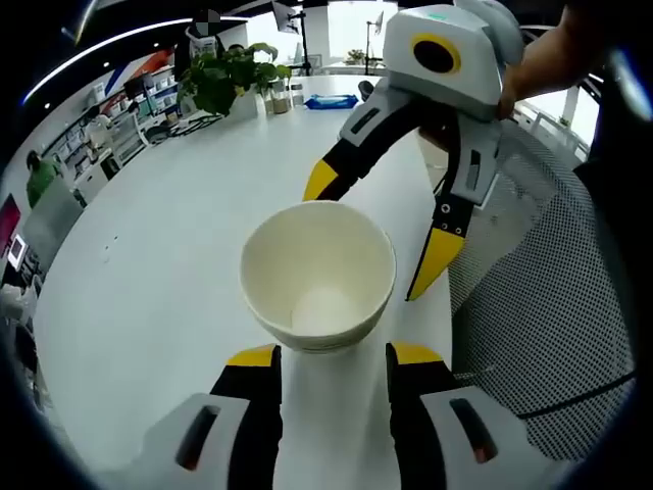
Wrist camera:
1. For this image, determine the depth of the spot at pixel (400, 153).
I'd say 397 mm.
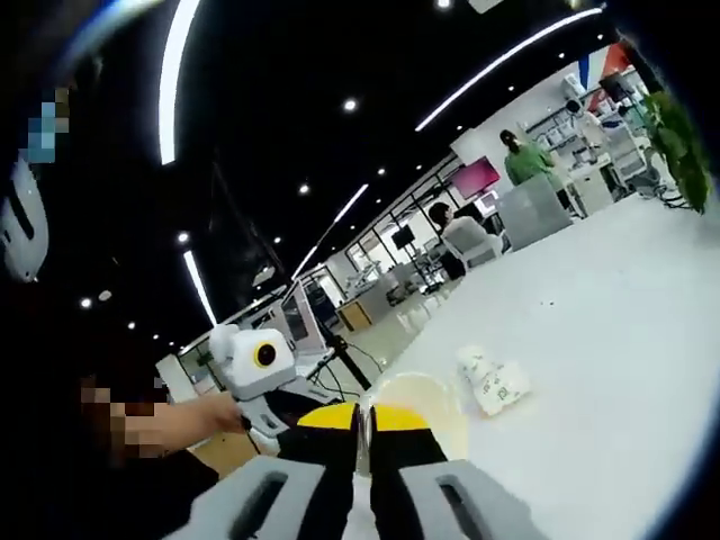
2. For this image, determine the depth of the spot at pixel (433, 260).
I'd say 5018 mm.
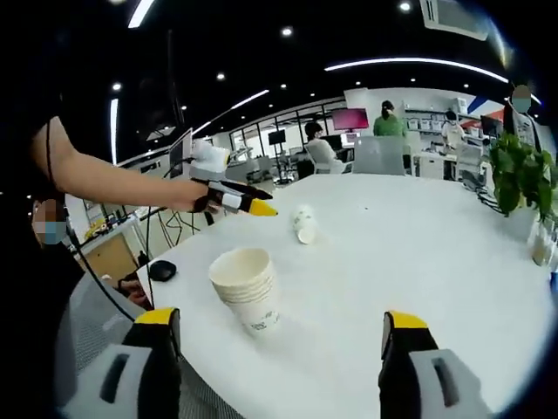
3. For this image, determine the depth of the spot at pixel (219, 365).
I'd say 182 mm.
